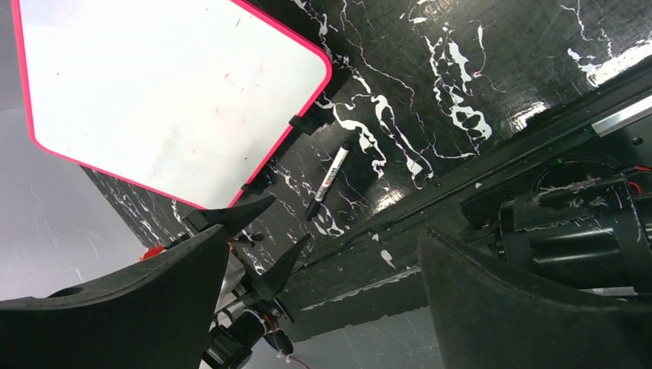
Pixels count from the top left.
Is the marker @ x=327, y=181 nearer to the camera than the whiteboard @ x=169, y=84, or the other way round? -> the whiteboard
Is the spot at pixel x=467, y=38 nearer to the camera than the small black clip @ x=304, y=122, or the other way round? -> the spot at pixel x=467, y=38
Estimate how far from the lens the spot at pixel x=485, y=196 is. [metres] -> 0.331 m
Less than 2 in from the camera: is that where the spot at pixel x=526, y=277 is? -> no
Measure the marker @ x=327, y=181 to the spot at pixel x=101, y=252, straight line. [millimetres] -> 727 mm
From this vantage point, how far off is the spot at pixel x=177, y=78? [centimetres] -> 35.0 cm
